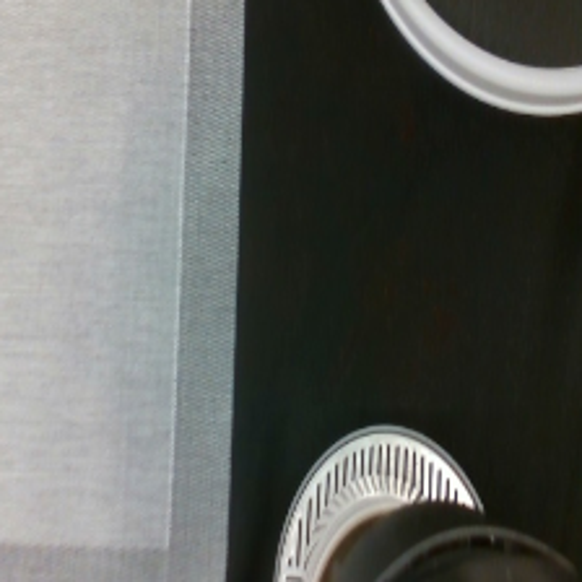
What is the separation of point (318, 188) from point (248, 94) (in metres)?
0.07

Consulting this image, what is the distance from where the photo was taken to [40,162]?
0.48 meters

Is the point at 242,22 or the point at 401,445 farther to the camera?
the point at 242,22

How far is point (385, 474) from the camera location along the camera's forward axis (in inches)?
16.83

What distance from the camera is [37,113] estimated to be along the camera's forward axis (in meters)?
0.48

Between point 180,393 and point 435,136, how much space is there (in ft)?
0.74

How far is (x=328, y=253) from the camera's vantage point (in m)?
0.47

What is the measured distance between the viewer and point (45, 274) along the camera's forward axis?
0.47 metres

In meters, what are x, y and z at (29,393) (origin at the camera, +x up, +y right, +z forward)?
(-0.049, -0.196, 0.466)

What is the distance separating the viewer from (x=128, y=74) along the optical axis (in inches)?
19.07

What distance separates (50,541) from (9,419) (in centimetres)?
6.6

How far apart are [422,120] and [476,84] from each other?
0.04 metres

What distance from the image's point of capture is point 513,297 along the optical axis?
462 mm

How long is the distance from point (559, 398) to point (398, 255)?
0.429 ft

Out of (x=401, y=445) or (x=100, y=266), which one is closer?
(x=401, y=445)

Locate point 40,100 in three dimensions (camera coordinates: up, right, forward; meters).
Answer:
(0.096, -0.195, 0.485)

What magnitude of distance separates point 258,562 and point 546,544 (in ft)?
0.66

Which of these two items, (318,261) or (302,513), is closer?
(302,513)

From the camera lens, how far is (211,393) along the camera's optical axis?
1.515ft

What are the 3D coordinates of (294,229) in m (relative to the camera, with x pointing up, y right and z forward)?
(0.030, -0.004, 0.470)

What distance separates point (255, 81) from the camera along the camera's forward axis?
0.48 meters
